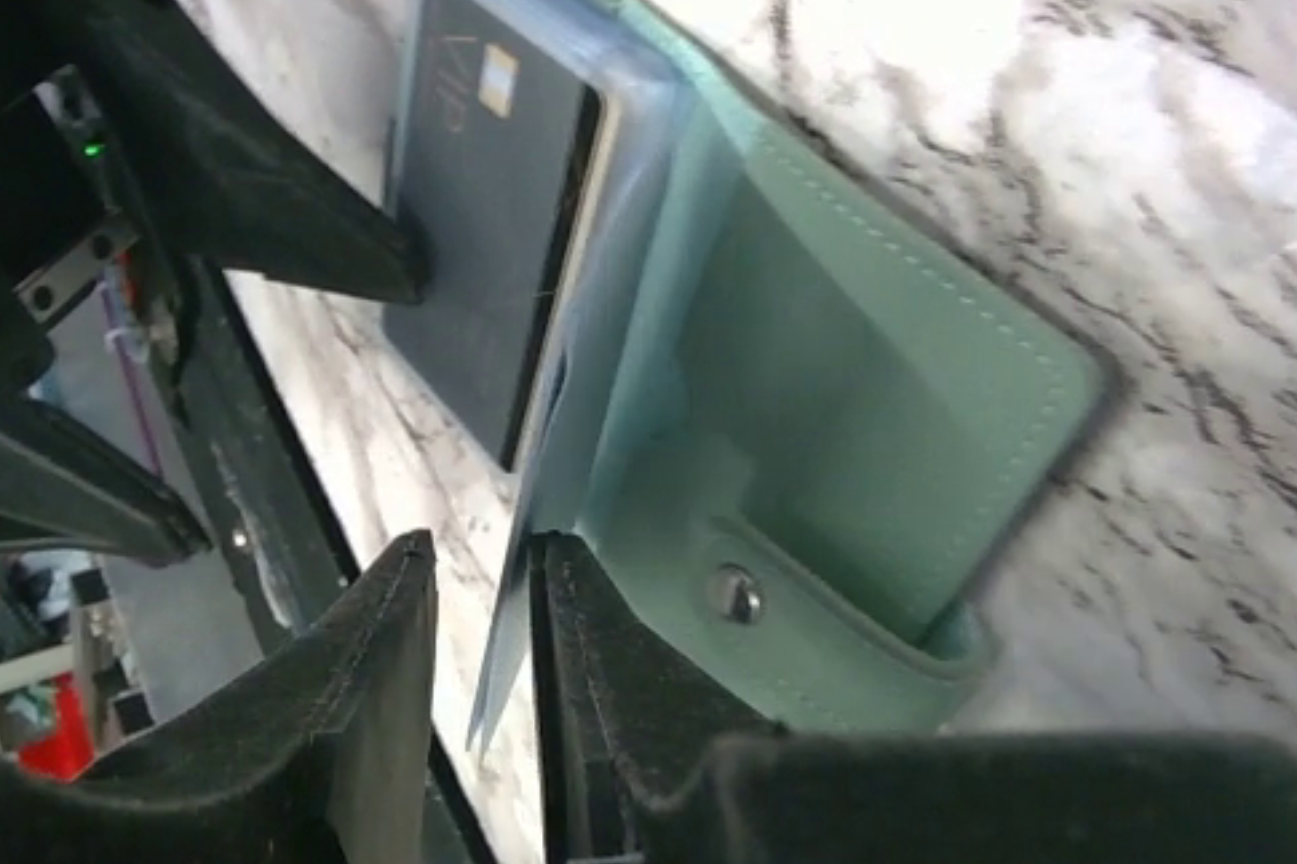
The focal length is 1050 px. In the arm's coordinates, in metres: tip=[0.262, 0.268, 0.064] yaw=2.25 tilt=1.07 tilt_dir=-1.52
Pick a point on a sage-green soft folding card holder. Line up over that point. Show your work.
Sage-green soft folding card holder: at (827, 415)
Going straight down, the gripper lands at: (740, 477)
Error right in the image ~ 0.016 m
Error up in the image ~ 0.015 m
Image right, in the arm's axes = (cos(yaw), sin(yaw)) = (cos(2.25), sin(2.25)) = (-0.628, 0.778)
Image up, in the arm's axes = (-sin(yaw), cos(yaw)) = (-0.778, -0.628)
Move = error right * image right + error up * image up = 0.016 * (-0.628, 0.778) + 0.015 * (-0.778, -0.628) = (-0.022, 0.003) m
New position = tip + move = (0.262, 0.268) + (-0.022, 0.003) = (0.240, 0.271) m
Distance to move = sqrt((-0.022)**2 + 0.003**2) = 0.022 m
Already lined up (within 0.02 m)? 0.022 >= 0.02, so no
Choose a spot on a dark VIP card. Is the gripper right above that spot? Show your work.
Dark VIP card: at (501, 140)
Going straight down, the gripper lands at: (740, 477)
Error right in the image ~ -0.049 m
Error up in the image ~ 0.052 m
Image right, in the arm's axes = (cos(yaw), sin(yaw)) = (cos(2.25), sin(2.25)) = (-0.628, 0.778)
Image up, in the arm's axes = (-sin(yaw), cos(yaw)) = (-0.778, -0.628)
Move = error right * image right + error up * image up = -0.049 * (-0.628, 0.778) + 0.052 * (-0.778, -0.628) = (-0.010, -0.071) m
New position = tip + move = (0.262, 0.268) + (-0.010, -0.071) = (0.252, 0.197) m
Distance to move = sqrt((-0.010)**2 + (-0.071)**2) = 0.072 m
Lined up (within 0.02 m)? 0.072 >= 0.02, so no
